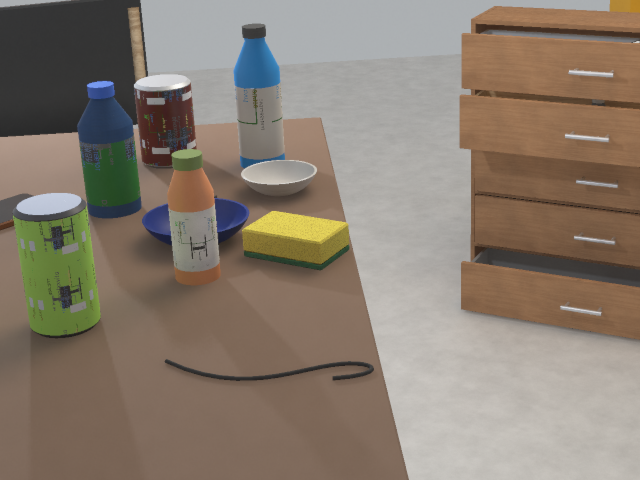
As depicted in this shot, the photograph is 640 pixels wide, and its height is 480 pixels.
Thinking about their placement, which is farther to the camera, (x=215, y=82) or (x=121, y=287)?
(x=215, y=82)

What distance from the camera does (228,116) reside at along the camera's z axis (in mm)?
4965

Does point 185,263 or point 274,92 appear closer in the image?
point 185,263

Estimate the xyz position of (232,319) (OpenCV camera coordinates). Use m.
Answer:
(-0.082, 0.075, 1.101)

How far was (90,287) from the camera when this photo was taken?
108.0 cm

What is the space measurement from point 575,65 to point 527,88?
130 millimetres

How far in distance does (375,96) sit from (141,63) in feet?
7.62

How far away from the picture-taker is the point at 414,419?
2.60m

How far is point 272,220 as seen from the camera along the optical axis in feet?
4.11

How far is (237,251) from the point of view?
1.26m

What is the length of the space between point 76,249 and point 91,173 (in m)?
0.31

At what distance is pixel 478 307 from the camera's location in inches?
120.22

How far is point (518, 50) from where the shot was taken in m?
2.76

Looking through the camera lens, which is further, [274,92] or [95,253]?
[274,92]

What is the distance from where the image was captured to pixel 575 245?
297.6cm

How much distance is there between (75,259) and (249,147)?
483 millimetres

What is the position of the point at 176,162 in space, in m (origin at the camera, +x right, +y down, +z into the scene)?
(-0.140, -0.076, 1.142)

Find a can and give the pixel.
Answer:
(57, 264)
